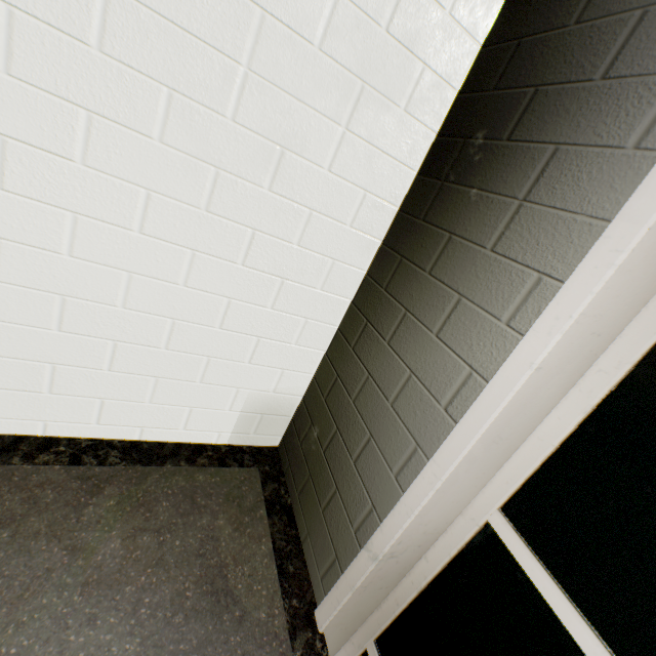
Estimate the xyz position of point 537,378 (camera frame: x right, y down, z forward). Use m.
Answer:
(0.56, 0.14, 0.87)

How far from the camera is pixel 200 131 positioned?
1154 millimetres

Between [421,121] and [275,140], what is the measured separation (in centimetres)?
63

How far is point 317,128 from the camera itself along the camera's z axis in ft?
4.16

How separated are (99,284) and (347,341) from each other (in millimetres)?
1100

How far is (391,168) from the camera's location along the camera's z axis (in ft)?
4.73

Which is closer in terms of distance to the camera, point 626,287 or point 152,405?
point 626,287

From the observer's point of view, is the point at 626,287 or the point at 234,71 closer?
the point at 626,287

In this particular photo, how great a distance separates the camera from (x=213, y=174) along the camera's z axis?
4.05ft

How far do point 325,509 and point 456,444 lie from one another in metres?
0.83

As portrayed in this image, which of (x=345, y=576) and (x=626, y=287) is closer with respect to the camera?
(x=626, y=287)

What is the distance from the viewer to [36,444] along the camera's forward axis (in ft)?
4.92

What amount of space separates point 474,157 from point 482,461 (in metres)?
1.06

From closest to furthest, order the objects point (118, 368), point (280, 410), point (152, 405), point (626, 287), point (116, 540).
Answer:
point (626, 287), point (116, 540), point (118, 368), point (152, 405), point (280, 410)

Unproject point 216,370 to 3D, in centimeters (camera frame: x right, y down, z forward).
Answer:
(-57, 22, 168)

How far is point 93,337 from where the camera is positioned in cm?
140

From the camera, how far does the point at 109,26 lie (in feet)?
3.14

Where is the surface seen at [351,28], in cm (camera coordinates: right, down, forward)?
(8, -105, 114)

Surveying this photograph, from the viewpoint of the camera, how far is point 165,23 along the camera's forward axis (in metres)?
0.99

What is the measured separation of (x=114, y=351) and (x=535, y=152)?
1765 mm

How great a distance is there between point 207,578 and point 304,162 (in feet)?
5.68

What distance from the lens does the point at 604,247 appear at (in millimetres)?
771

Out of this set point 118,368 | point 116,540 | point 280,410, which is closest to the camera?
point 116,540
